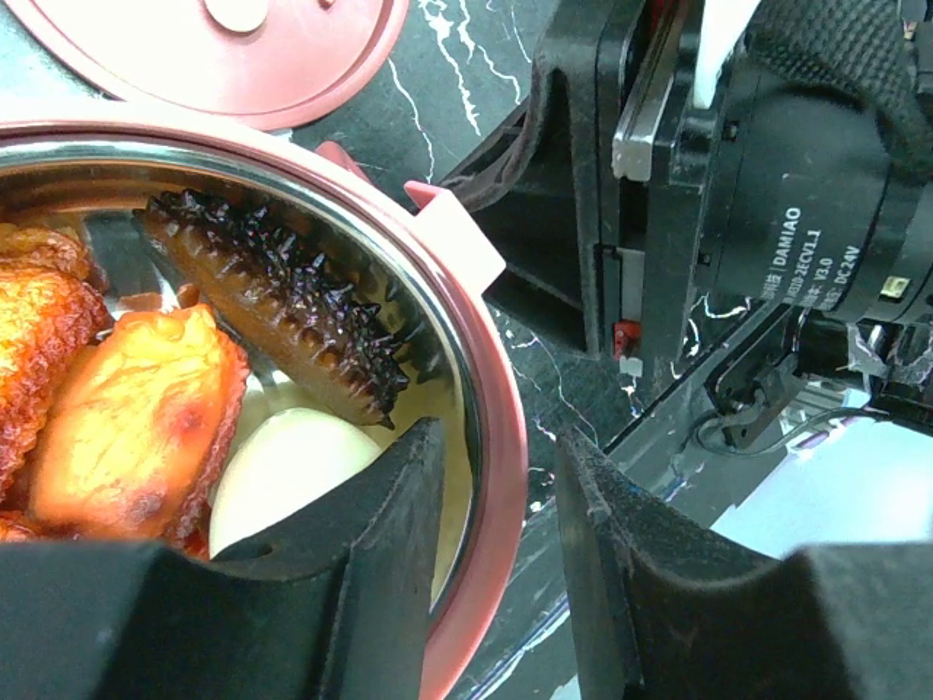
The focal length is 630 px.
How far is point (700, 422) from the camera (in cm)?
42.9
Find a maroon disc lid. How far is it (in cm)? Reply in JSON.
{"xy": [261, 61], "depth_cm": 23.7}
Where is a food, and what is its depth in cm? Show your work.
Location: (252, 266)
Edge pixels: (167, 193), (396, 394)
Size in the image = sqrt((396 - 167)^2 + (394 - 193)^2) = 305 px
True size ≈ 6.7 cm
Depth = focal length * true size / size in the image = 630 * 6.7 / 305 = 13.8 cm
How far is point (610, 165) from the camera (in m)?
0.13
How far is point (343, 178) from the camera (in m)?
0.11
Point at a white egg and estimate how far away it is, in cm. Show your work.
Location: (305, 451)
Edge pixels: (211, 509), (348, 423)
Size in the image = sqrt((348 - 211)^2 + (509 - 423)^2) = 162 px
True size ≈ 3.6 cm
Depth = focal length * true size / size in the image = 630 * 3.6 / 162 = 14.0 cm
